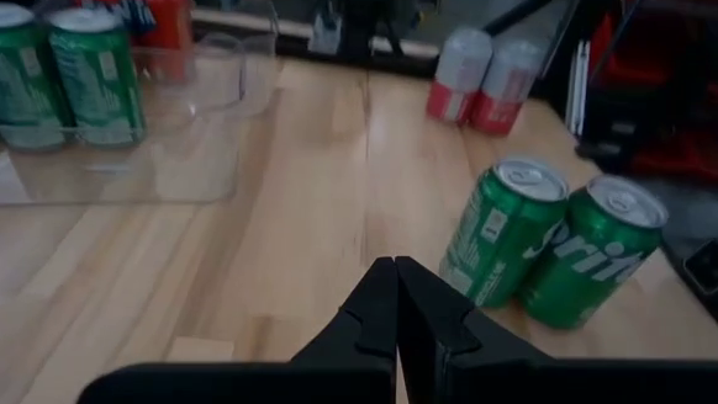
Question: Give an estimate of the distance between the spot at (63,37) and the spot at (350,335).
(A) 16.4 inches
(B) 10.6 inches
(C) 4.4 inches
(D) 6.9 inches
Answer: A

Question: Estimate depth: the spot at (243,38).
(A) 125.2 inches
(B) 76.0 inches
(C) 46.1 inches
(D) 28.0 inches
Answer: D

Question: Tell me which of the spot at (63,37) and the spot at (574,35) is more distant from the lens.
(A) the spot at (574,35)
(B) the spot at (63,37)
Answer: A

Question: In this picture, how far from the camera is the spot at (144,43)?
(A) 13.1 inches
(B) 20.5 inches
Answer: B

Question: Estimate the distance from the camera to the spot at (100,269).
(A) 57.7 inches
(B) 12.3 inches
(C) 125.1 inches
(D) 26.6 inches
Answer: B

Question: Give me the depth of the spot at (350,335).
(A) 1.3 inches
(B) 2.5 inches
Answer: B

Question: What depth would a depth sensor at the camera report for the spot at (619,251)?
(A) 19.3 inches
(B) 10.6 inches
Answer: B

Question: Estimate the true distance between the spot at (100,269) and the spot at (144,43).
(A) 7.5 inches
(B) 13.5 inches
Answer: B

